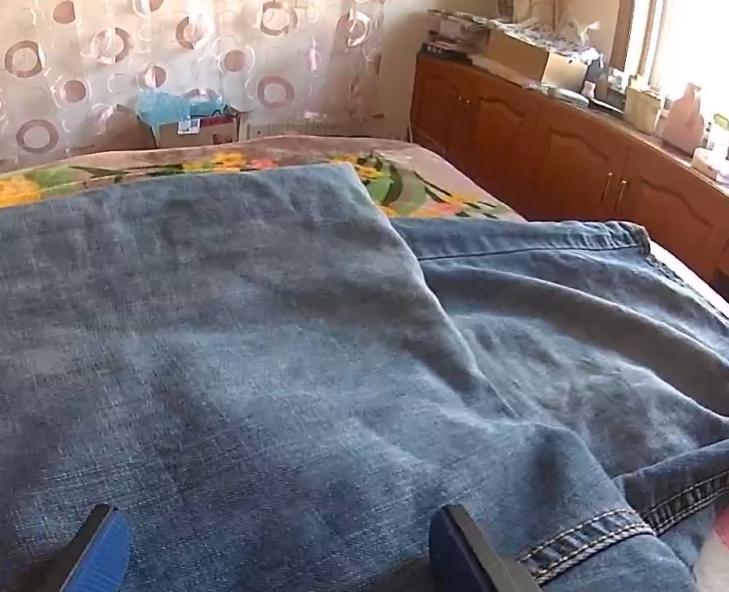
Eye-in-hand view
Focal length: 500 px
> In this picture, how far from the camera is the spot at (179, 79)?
Approximately 1.670 m.
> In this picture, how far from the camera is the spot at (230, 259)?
Approximately 0.183 m.
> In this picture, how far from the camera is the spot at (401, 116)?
Approximately 2.165 m.
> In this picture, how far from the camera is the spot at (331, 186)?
Approximately 0.219 m.
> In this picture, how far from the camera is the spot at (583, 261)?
Approximately 0.316 m.
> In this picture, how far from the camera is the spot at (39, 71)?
Approximately 1.375 m.
